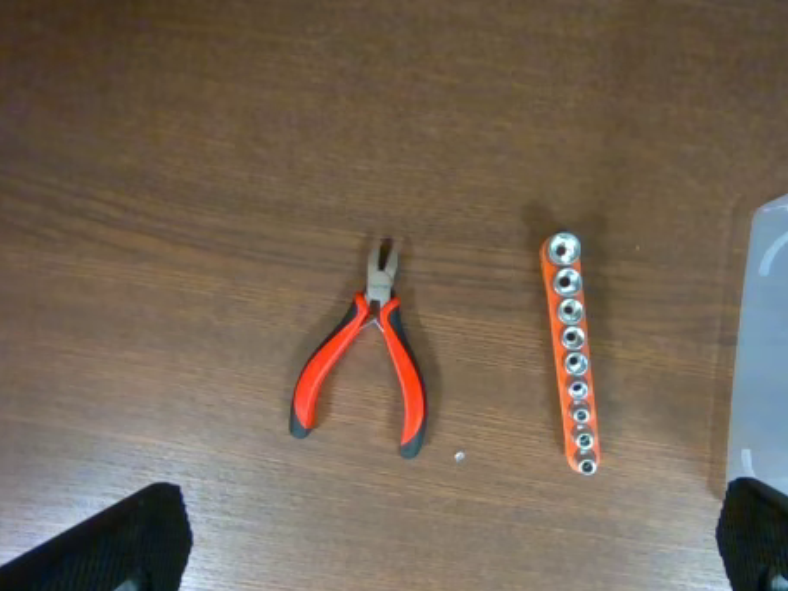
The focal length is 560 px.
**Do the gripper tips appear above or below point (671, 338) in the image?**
Below

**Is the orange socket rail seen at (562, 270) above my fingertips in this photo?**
Yes

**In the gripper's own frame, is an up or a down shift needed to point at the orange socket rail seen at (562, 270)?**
Down

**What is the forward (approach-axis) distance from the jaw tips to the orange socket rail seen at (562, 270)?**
182 mm

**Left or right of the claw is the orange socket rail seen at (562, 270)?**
Right

